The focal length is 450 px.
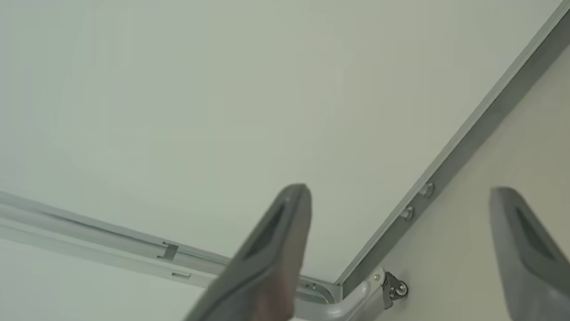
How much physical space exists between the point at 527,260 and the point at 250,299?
0.169 feet

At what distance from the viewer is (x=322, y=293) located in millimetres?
1149

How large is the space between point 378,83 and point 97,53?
1.554ft

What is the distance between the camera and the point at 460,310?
30.42 inches

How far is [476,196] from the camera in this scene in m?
0.84

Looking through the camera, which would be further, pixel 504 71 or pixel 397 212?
pixel 397 212

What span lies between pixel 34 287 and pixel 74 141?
0.27m

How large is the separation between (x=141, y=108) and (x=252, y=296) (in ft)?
2.78

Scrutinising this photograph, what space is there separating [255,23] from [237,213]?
439 millimetres

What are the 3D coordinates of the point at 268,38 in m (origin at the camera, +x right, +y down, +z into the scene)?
(-0.027, -0.203, 0.775)

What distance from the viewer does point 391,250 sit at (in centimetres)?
110.1

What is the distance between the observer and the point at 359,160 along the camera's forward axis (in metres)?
0.92

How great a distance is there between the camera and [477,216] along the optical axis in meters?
0.81

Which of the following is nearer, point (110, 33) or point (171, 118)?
point (110, 33)

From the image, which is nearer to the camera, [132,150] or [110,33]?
[110,33]

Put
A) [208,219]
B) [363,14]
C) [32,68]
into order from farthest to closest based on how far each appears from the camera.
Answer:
[208,219]
[32,68]
[363,14]

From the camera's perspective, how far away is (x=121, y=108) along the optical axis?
0.89m

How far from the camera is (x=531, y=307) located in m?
0.08

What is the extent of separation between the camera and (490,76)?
76.8 centimetres

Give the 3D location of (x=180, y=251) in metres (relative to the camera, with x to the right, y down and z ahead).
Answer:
(-0.229, 0.206, 1.079)

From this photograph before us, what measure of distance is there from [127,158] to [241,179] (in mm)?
218

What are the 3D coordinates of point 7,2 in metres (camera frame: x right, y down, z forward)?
(-0.419, -0.243, 0.780)

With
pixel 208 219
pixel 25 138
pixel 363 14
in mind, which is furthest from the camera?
pixel 208 219
